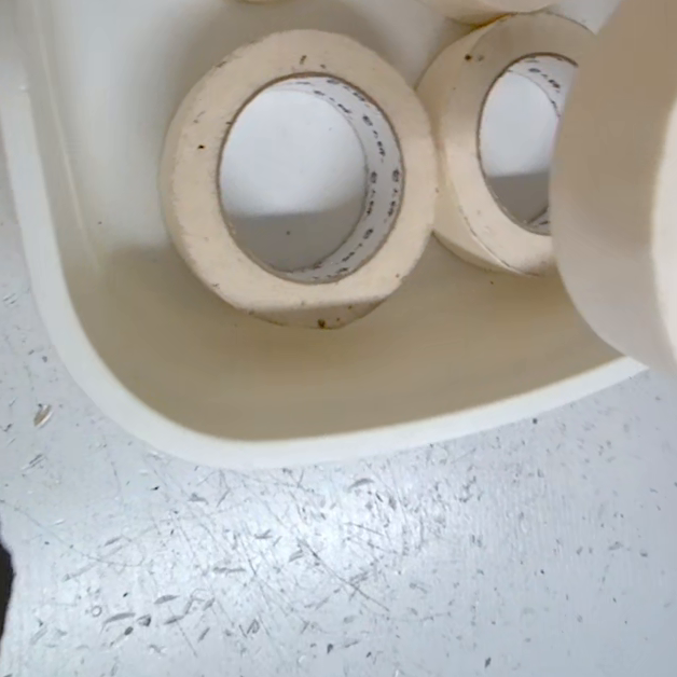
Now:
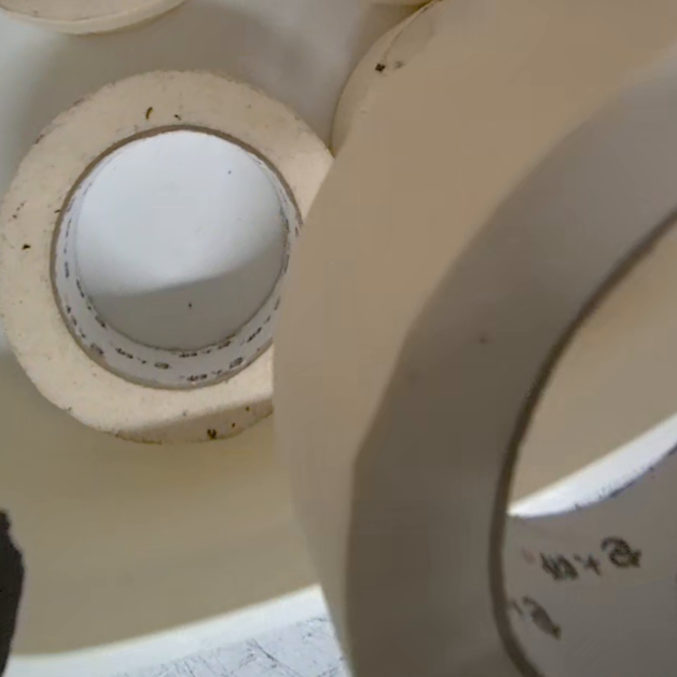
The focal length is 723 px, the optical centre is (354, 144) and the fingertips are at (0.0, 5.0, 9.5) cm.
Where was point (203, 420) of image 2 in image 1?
[316, 311]
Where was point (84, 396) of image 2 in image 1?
[229, 276]
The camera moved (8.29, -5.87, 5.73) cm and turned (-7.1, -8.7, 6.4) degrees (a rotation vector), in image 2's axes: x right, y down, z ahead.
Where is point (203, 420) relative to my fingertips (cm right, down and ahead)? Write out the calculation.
Match in image 1: (316, 311)
Lens distortion: small
Without the rotation = (316, 311) rotated by (7.1, 8.7, -6.4) degrees = (439, 216)
Parallax in x = 439 - 203 = 236 px
Pixels from centre = 439 - 354 = 85 px
Depth = (focal length * move right - pixels from centre * move ahead) / parallax = (723 * 8.29 - 85 * 5.73) / 236 = (5993.67 - 487.05) / 236 = 5506.62 / 236 = 23.3 cm
Right of the camera: about -4.9 cm
Down from the camera: about 8.4 cm
Offset = (right, down, depth) - fingertips = (-4.9, 8.4, 23.3) - (0.0, 5.0, 9.5) = (-4.9, 3.4, 13.8) cm
Between the fingers? no
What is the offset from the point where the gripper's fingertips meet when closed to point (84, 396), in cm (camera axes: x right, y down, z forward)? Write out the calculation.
Match in image 1: (229, 276)
Lens distortion: small
Without the rotation = (229, 276) rotated by (7.1, 8.7, -6.4) degrees = (351, 191)
Parallax in x = 351 - 84 = 267 px
Pixels from centre = 351 - 354 = -3 px
Depth = (focal length * move right - pixels from centre * move ahead) / parallax = (723 * 8.29 - (-3) * 5.73) / 267 = (5993.67 - (-17.19)) / 267 = 6010.86 / 267 = 22.5 cm
Right of the camera: about -8.4 cm
Down from the camera: about 7.4 cm
Offset = (right, down, depth) - fingertips = (-8.4, 7.4, 22.5) - (0.0, 5.0, 9.5) = (-8.4, 2.4, 13.0) cm
Between the fingers? no
